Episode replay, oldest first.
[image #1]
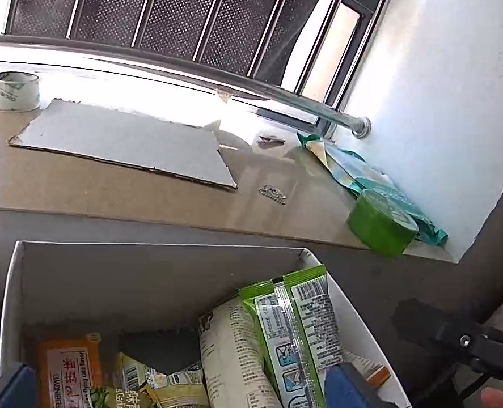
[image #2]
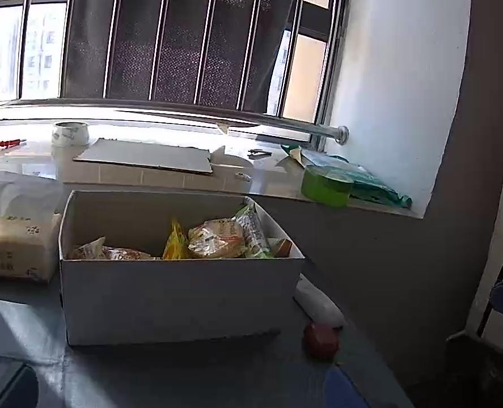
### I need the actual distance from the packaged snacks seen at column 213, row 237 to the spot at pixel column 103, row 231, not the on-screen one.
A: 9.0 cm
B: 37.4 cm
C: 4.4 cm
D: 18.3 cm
D

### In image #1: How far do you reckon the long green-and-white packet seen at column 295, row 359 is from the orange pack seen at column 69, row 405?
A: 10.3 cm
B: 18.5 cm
B

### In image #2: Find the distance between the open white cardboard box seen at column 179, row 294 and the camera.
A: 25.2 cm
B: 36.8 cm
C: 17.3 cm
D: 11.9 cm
B

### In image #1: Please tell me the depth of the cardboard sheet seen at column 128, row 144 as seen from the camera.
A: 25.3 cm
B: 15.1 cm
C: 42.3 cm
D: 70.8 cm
C

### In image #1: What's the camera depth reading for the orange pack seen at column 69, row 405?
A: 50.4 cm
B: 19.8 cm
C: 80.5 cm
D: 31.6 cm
B

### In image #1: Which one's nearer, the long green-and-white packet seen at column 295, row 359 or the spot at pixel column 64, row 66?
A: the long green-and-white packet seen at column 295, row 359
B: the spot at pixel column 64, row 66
A

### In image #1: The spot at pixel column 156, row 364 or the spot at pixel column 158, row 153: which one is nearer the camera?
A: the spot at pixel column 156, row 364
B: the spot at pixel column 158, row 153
A

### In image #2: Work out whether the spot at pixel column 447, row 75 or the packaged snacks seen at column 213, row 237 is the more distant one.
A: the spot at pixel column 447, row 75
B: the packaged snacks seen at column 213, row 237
A

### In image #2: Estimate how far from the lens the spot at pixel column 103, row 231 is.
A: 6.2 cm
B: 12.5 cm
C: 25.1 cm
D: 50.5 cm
D

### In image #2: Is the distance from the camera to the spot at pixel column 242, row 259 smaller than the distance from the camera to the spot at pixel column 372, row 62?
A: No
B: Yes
B

